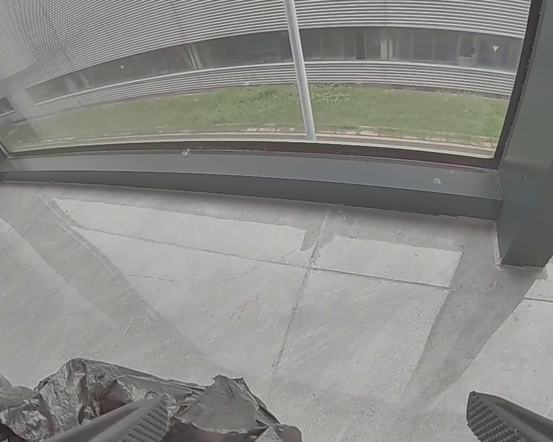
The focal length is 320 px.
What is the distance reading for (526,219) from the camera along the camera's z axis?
29.9cm

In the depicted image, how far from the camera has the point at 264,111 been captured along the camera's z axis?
1.716 ft

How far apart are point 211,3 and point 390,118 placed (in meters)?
0.309

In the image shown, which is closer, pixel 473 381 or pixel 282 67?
pixel 473 381

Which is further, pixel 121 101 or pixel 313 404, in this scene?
pixel 121 101

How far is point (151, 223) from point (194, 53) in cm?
30.5

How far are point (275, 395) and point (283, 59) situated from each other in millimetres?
446

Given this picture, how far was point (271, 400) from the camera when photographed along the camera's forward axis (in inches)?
12.87

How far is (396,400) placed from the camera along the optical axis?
29.4 centimetres

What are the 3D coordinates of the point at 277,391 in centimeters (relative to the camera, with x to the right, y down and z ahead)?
(-0.2, 19.3, 33.3)

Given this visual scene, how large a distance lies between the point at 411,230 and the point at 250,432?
0.402 metres

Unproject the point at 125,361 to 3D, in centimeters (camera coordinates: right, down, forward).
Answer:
(-21.3, 19.1, 40.0)

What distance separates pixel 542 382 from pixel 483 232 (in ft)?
0.737

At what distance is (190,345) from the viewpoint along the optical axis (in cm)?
39.5

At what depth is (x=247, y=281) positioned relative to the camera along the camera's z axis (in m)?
0.446

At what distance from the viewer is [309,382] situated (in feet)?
1.088

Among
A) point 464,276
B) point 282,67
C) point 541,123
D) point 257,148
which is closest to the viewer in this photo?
point 541,123

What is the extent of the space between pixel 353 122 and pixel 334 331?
0.315 metres

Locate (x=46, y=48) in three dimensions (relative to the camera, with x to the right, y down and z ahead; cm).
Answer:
(-48.1, -35.7, 54.3)

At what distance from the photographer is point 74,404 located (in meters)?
0.115

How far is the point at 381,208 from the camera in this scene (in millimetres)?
476

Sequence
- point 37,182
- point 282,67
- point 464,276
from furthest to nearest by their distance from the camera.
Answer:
point 37,182
point 282,67
point 464,276
